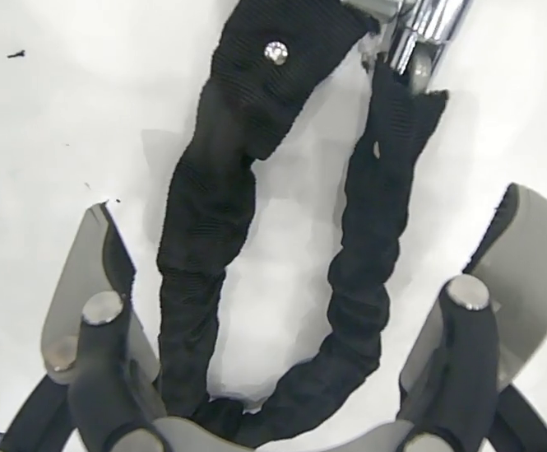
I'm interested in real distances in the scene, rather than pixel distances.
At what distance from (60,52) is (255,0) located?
0.072 meters

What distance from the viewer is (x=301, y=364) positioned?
228mm

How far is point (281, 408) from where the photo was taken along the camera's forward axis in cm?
23.5

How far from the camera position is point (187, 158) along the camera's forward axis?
14.2 centimetres

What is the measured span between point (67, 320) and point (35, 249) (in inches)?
4.81

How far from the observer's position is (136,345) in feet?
0.288

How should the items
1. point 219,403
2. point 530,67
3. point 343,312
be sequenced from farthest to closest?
point 219,403, point 343,312, point 530,67

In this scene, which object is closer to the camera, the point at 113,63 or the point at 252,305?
the point at 113,63

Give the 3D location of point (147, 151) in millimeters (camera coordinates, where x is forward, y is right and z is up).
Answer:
(154, -49, 29)

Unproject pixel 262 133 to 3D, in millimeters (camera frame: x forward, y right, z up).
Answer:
(127, -4, 30)

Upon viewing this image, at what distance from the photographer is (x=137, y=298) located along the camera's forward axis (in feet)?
0.692

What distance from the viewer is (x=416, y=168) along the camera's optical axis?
14.6cm

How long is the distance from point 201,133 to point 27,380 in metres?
0.243

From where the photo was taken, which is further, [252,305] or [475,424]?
[252,305]

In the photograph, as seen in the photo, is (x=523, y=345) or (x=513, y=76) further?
(x=513, y=76)

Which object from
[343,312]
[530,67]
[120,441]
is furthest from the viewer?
[343,312]

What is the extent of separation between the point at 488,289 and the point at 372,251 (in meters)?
0.062

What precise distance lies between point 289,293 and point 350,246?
0.056 metres

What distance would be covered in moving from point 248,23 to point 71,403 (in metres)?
0.101

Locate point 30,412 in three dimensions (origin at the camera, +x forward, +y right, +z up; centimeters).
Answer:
(8.6, -5.0, -3.8)

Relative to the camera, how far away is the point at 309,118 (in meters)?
0.138

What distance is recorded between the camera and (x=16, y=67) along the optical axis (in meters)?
0.137

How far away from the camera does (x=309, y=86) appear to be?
119 millimetres
